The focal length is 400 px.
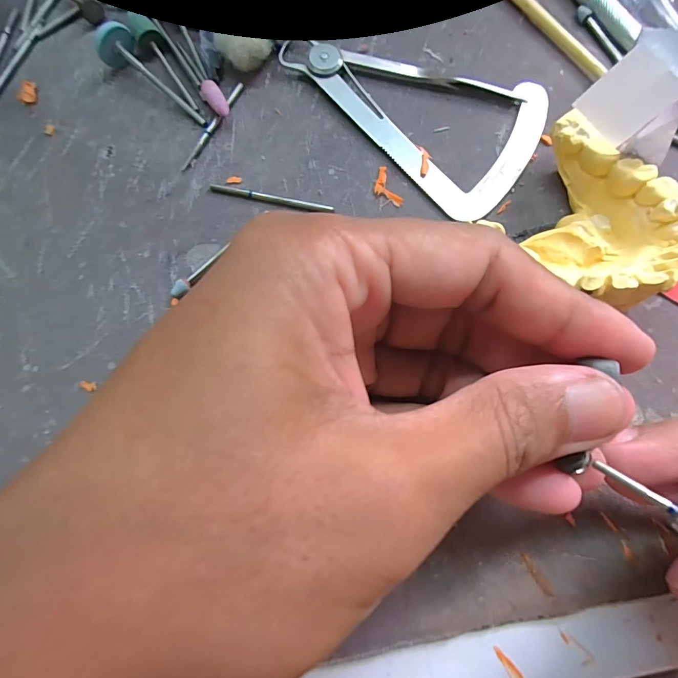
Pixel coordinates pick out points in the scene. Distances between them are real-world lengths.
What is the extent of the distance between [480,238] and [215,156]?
107mm

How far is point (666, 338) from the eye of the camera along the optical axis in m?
0.13

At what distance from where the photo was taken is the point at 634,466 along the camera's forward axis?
0.303ft

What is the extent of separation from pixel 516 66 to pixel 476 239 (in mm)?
115

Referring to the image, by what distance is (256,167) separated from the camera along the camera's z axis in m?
0.14

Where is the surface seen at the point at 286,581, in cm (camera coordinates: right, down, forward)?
(-0.7, 3.1, 5.1)

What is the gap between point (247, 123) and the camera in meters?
0.15

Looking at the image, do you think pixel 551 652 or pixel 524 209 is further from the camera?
pixel 524 209

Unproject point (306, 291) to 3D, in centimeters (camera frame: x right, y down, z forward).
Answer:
(-0.6, -0.8, 7.0)

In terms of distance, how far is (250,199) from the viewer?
5.52 inches

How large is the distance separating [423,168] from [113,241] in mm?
111

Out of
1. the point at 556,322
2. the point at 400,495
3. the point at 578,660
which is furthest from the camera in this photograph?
the point at 578,660

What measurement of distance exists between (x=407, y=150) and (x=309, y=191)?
0.125 feet

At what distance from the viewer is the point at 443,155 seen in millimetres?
144

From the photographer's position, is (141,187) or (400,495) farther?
(141,187)

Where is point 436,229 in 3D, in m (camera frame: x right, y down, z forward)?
(0.020, -0.023, 0.083)

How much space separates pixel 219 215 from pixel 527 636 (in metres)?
0.16

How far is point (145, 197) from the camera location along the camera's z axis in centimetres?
14.0

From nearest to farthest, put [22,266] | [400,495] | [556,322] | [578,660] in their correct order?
[400,495], [556,322], [578,660], [22,266]

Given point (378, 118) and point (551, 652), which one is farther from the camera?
point (378, 118)

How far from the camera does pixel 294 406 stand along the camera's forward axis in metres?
0.06

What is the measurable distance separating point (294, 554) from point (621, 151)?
0.14 m

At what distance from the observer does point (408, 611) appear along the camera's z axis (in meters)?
0.11
